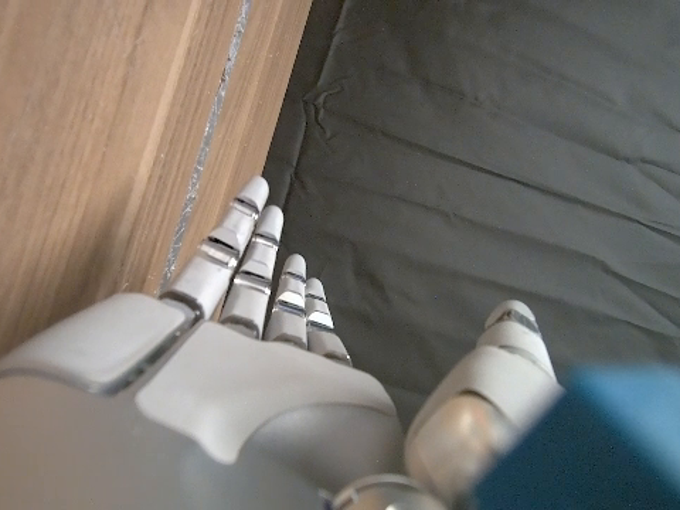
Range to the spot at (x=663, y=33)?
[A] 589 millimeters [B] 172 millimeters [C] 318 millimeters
A
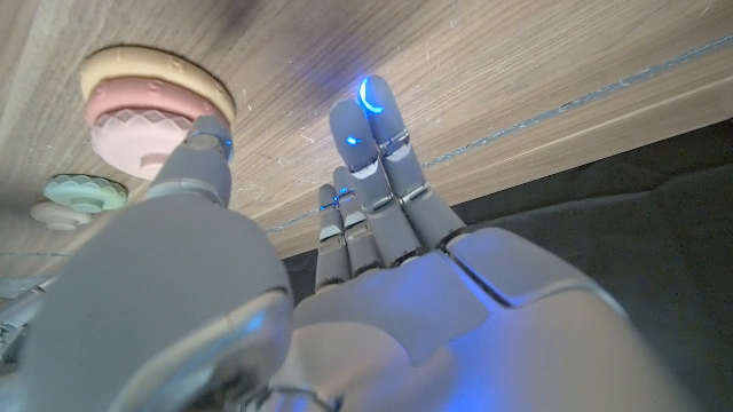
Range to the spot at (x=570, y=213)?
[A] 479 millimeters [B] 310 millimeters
A
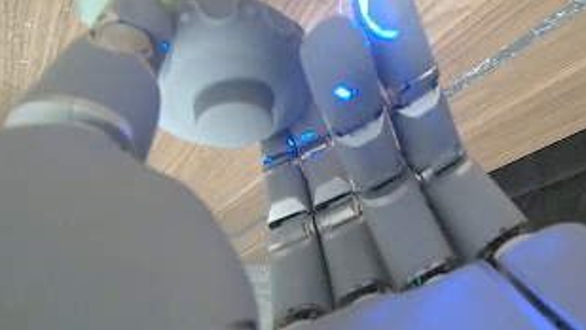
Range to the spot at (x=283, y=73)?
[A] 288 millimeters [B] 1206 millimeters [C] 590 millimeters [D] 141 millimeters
D
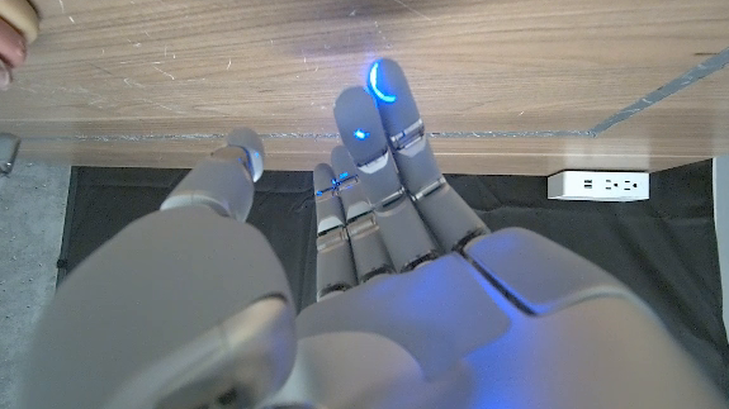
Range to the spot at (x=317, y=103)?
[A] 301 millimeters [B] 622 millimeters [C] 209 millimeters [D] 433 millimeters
A
